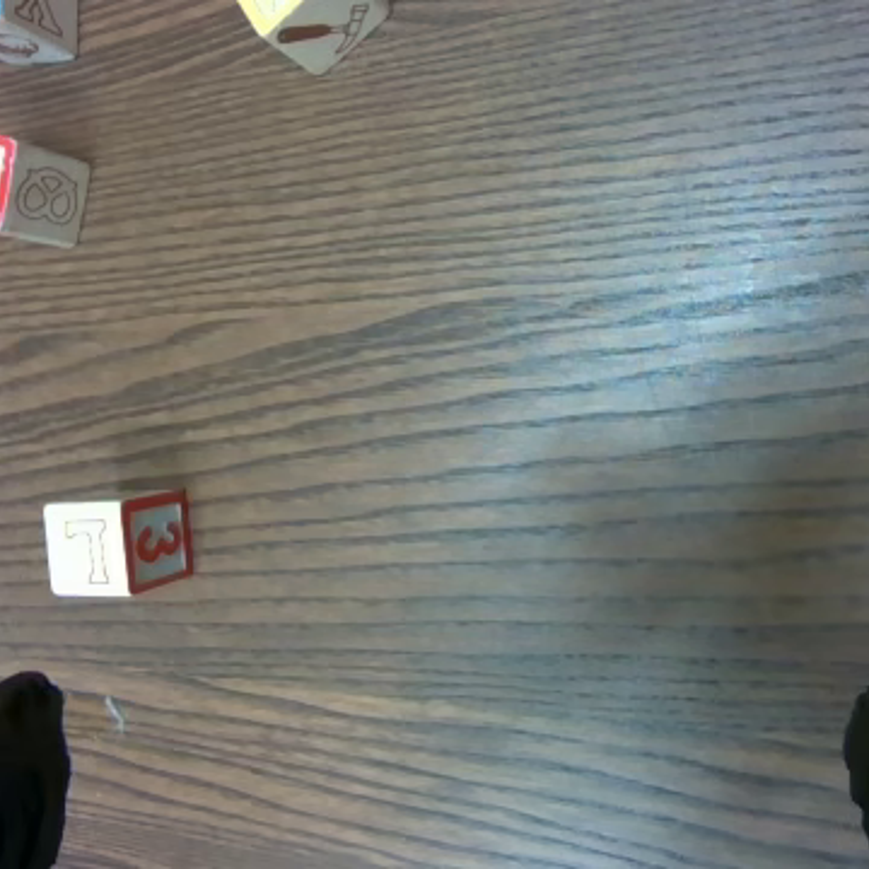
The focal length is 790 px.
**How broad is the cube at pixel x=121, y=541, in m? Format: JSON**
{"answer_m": 0.029}

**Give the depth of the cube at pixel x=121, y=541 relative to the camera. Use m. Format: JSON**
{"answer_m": 0.235}

